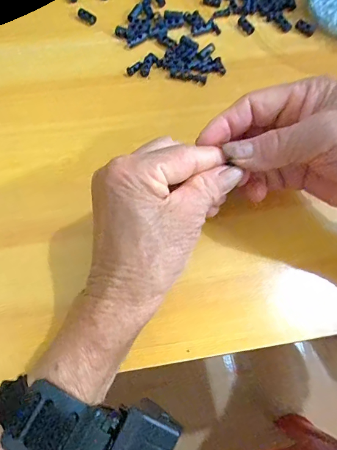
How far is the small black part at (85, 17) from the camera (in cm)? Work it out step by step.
Edge pixels: (77, 11), (95, 22)
Actual size ≈ 2.0 cm
Apparent size = √((95 - 77)² + (22 - 11)²) = 21 px
Focal length ≈ 360 px
Depth = focal length · actual size / apparent size = 360 · 2.0 / 21 = 34.3 cm
